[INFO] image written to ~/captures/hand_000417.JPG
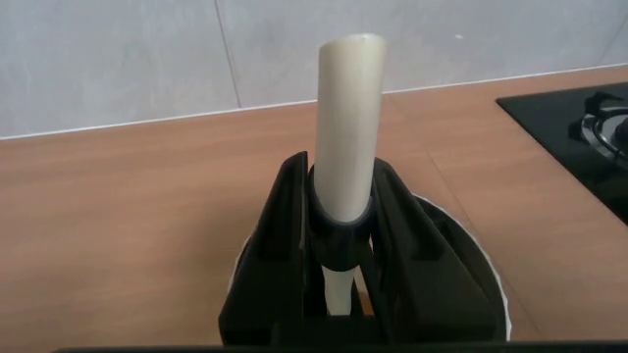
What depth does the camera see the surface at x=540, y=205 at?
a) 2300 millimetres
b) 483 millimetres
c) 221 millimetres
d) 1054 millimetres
b)
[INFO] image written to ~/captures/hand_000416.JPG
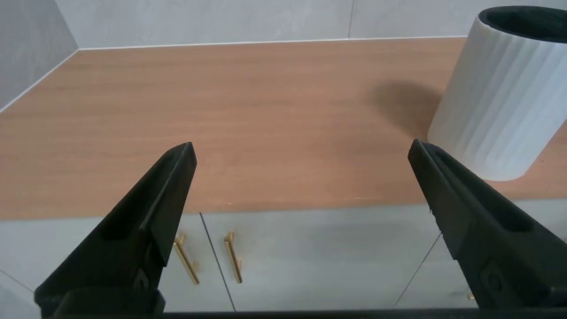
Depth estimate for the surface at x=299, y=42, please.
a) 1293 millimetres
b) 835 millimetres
b)
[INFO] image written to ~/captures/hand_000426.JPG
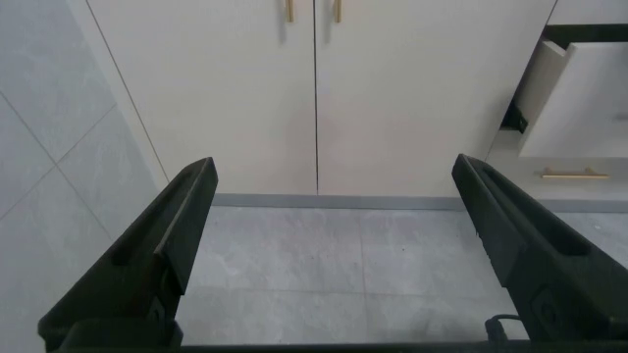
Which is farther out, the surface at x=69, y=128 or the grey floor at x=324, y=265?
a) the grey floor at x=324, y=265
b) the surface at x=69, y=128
a)
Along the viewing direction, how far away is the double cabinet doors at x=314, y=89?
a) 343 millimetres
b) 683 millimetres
b)
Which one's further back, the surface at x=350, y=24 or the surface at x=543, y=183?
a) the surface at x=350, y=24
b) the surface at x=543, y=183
b)
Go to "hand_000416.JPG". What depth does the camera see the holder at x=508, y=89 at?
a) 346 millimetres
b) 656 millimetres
a)
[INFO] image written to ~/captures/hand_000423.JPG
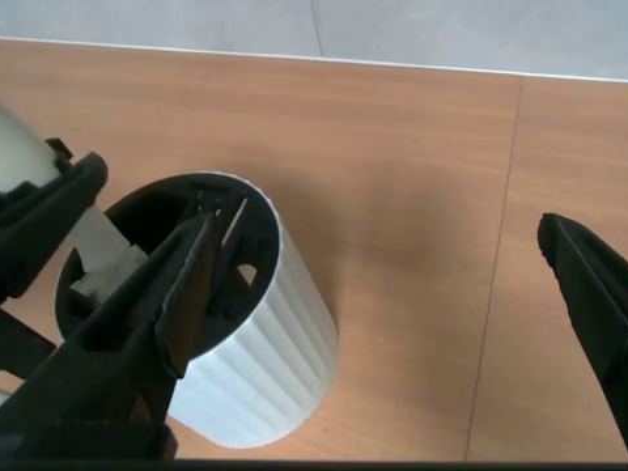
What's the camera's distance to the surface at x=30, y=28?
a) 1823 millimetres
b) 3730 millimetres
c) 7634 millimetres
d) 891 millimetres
d)
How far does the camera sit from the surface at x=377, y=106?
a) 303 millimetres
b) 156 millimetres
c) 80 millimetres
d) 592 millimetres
d)
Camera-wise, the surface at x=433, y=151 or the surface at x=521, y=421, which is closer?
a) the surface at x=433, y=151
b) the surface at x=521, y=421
b)
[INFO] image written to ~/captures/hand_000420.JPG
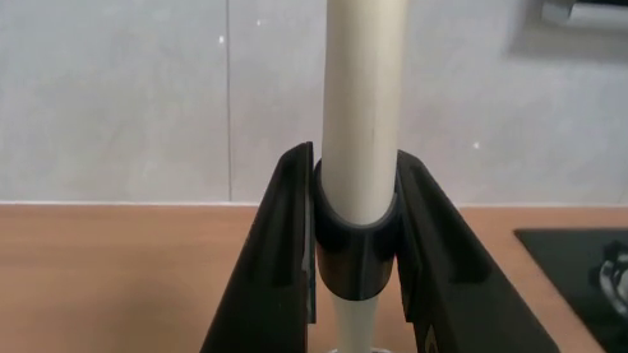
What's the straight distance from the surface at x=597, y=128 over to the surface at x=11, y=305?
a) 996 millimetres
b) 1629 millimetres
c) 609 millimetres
a)
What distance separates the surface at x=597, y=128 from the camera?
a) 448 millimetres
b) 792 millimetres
b)
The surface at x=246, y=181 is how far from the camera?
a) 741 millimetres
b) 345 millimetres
a)
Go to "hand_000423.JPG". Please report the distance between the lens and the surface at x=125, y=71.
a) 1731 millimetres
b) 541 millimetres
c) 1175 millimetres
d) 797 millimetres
d)
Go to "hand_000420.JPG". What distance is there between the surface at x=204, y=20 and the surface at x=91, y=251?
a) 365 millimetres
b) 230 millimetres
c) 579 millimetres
a)
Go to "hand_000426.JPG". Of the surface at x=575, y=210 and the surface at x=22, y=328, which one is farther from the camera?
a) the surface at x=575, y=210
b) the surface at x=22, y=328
a)
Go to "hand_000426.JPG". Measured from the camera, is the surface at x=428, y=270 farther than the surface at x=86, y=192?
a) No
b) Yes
b)
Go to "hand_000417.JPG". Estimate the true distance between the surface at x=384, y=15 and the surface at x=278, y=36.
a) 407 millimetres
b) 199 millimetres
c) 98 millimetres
b)
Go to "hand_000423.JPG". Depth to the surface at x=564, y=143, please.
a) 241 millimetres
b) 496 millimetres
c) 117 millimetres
b)
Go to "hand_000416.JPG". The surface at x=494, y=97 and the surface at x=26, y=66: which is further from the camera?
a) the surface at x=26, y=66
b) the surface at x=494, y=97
a)
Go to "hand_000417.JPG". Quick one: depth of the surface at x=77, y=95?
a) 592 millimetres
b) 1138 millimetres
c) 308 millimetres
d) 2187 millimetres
a)
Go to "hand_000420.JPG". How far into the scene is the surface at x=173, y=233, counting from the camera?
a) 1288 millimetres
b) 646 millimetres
b)
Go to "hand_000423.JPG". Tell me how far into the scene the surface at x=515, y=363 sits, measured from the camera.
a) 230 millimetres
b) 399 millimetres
b)
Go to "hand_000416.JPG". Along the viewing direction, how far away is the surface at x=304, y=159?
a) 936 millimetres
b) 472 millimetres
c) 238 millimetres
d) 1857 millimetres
b)
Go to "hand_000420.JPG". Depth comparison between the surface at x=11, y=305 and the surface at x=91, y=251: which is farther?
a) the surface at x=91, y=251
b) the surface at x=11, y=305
a)
